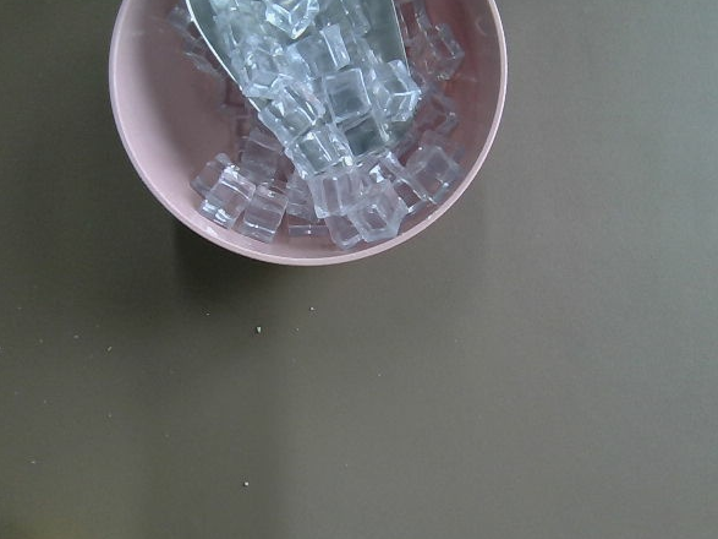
<question>How far does the camera sit from the point at (576,315)?</question>
<answer>About 14.3 in.</answer>
<question>How long would a straight line from the point at (440,412) to the point at (527,167) be?</question>
<answer>Roughly 6.6 in in a straight line.</answer>
<question>Is the gap between the camera and the point at (176,32) smaller than 6 in? Yes or no?</question>
<answer>no</answer>
<question>What is the distance between the camera and the point at (59,240)?</question>
<answer>Maybe 14.7 in.</answer>
